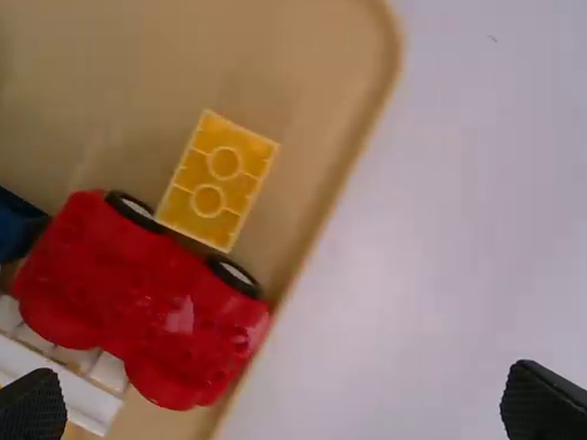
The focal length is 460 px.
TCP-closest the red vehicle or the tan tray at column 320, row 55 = The red vehicle.
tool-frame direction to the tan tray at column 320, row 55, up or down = Up.
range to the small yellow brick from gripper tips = 0.104 m.
